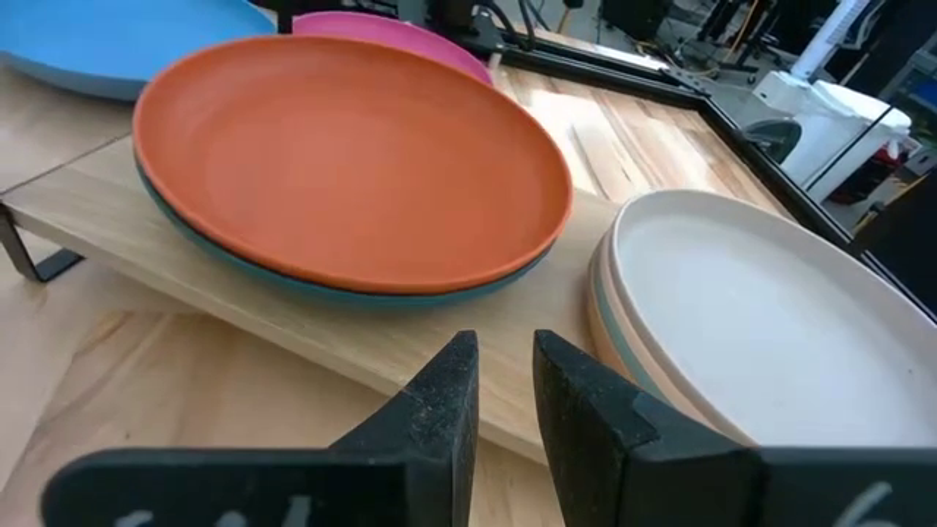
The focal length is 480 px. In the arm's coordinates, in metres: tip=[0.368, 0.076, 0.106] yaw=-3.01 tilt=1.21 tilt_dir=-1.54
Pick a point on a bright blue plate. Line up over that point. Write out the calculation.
Bright blue plate: at (92, 46)
Spot straight below the gripper: (415, 525)
Error right in the image ≈ -0.264 m
Error up in the image ≈ 0.288 m
Image right, in the arm's axes = (cos(yaw), sin(yaw)) = (cos(-3.01), sin(-3.01)) = (-0.991, -0.131)
Image up, in the arm's axes = (-sin(yaw), cos(yaw)) = (0.131, -0.991)
Move = error right × image right + error up × image up = -0.264 × (-0.991, -0.131) + 0.288 × (0.131, -0.991) = (0.299, -0.251) m
Goal = tip + move = (0.368, 0.076) + (0.299, -0.251) = (0.667, -0.175) m
Distance to move = √(0.299² + (-0.251)²) = 0.390 m
Lined up before the move (within 0.02 m)? 0.390 ≥ 0.02, so no
